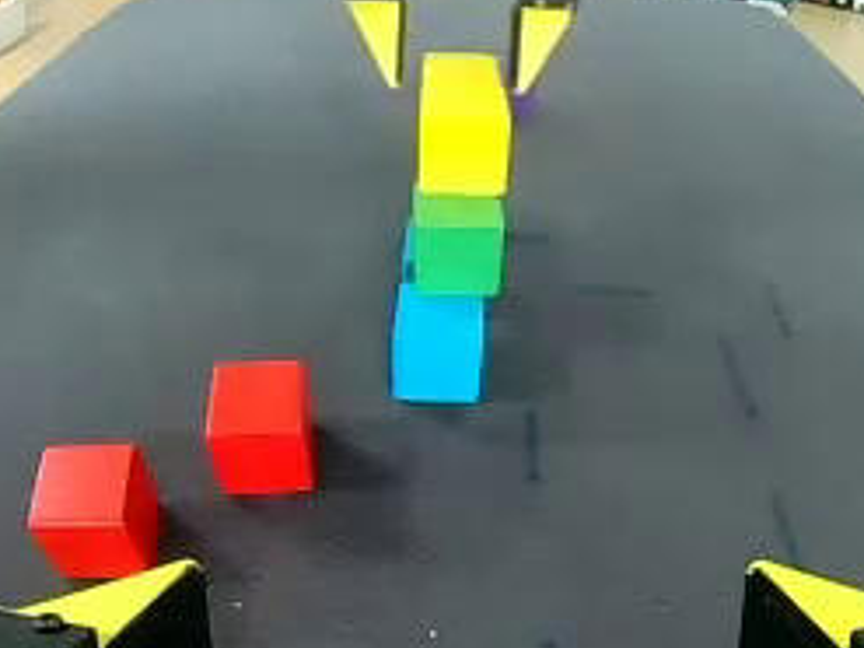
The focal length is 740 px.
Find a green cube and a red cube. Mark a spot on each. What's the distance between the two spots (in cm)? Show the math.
Green cube: pixel (452, 225), depth ≈ 24.1 cm
Red cube: pixel (257, 401), depth ≈ 21.4 cm
Gap across the image ≈ 8.0 cm
Depth gap = 24.1 - 21.4 = 2.7 cm
Total distance = √(gap across the image² + depth gap²) = √(8.0² + 2.7²) = 8.4 cm
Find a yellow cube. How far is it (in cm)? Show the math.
Pixel: (466, 103)
Opposite edges: (420, 122), (507, 126)
Span in pixels = √((507 - 420)² + (126 - 122)²) = 87 px
Real span ≈ 2.9 cm
Depth = focal length · real span / span in pixels = 740 · 2.9 / 87 = 24.7 cm
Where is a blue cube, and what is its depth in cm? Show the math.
Pixel: (435, 324)
Opposite edges: (438, 295), (438, 401)
Span in pixels = 401 - 295 = 106 px
Real span ≈ 3.6 cm
Depth = focal length · real span / span in pixels = 740 · 3.6 / 106 = 25.1 cm
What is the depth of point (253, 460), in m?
0.211
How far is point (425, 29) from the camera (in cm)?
56.0
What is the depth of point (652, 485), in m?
0.237
